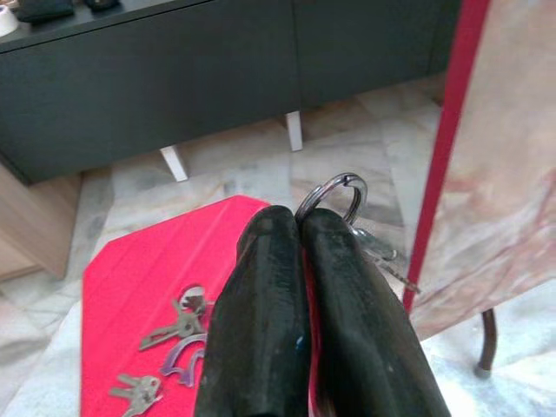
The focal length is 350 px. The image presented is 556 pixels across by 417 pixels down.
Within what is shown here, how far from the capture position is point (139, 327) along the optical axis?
38.5cm

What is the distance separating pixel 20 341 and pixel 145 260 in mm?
723

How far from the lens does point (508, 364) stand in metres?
0.71

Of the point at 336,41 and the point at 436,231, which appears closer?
the point at 436,231

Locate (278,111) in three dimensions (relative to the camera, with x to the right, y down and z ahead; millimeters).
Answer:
(3, -251, 962)

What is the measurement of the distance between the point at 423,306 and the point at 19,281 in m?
1.10

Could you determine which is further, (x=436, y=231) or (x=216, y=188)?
(x=216, y=188)

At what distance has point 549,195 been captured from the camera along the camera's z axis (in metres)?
0.34

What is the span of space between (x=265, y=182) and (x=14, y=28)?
0.71m

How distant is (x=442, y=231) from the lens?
0.31 m

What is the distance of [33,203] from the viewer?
952 mm

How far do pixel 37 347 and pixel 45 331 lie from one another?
0.04m

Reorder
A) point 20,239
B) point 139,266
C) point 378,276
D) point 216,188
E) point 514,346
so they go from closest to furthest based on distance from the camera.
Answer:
point 378,276, point 139,266, point 514,346, point 20,239, point 216,188

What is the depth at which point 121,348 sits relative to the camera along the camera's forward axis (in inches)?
14.73

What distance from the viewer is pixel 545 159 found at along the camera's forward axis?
0.29 meters

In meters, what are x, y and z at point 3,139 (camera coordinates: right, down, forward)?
(-0.660, -0.153, 0.841)

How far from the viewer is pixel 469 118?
0.22 m

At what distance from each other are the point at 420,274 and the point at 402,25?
0.74 m

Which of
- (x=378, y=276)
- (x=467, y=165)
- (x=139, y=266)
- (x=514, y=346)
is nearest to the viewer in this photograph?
(x=378, y=276)

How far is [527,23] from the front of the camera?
185 mm

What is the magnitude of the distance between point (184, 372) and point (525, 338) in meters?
0.74

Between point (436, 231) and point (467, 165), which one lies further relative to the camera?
point (436, 231)

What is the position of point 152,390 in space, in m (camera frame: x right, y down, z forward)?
(-0.122, 0.183, 0.339)
